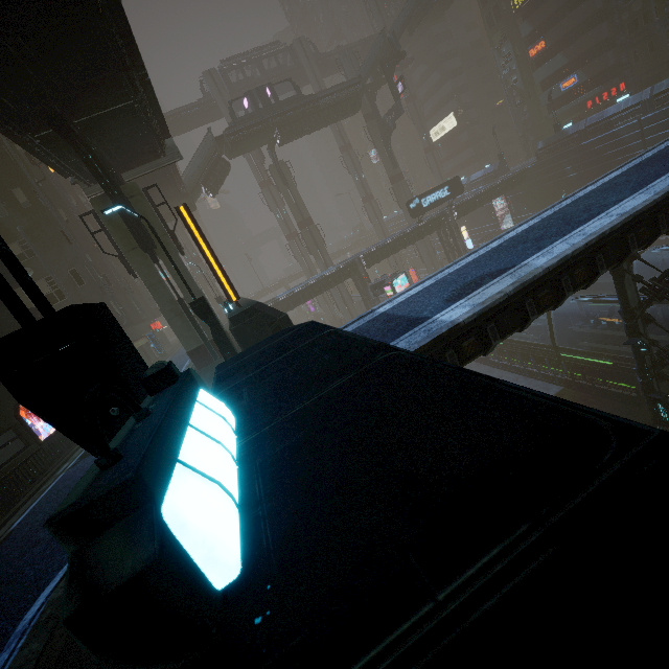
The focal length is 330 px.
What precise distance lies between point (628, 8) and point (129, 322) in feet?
203

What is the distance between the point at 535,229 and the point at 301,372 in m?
12.0

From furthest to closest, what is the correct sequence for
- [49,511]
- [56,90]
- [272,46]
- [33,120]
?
[272,46], [33,120], [56,90], [49,511]

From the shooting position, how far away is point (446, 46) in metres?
59.8

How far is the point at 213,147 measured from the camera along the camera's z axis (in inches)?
1460

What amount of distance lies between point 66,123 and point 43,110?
0.63 meters

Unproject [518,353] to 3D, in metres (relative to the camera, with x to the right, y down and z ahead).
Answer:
(13.97, 1.46, 25.33)

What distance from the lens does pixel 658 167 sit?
1109 centimetres

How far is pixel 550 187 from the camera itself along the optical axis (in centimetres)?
4241

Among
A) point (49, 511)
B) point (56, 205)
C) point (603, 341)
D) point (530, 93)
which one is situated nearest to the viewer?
point (49, 511)

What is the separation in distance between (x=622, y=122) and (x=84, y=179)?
152 feet

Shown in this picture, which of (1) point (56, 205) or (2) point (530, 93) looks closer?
(1) point (56, 205)

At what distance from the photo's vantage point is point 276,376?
2.40m

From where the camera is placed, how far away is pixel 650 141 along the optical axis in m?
31.8

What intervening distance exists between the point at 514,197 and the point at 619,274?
4003cm

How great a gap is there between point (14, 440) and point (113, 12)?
14693mm

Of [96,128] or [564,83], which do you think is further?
[564,83]

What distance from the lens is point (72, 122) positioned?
499 inches

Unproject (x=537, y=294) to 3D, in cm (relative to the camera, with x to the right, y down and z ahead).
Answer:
(547, -108, 900)

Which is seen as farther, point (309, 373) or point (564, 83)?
point (564, 83)

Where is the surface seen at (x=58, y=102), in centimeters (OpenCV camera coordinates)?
(-964, -807, 1166)

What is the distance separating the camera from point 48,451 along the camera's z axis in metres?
12.9

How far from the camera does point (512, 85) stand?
51.2 metres
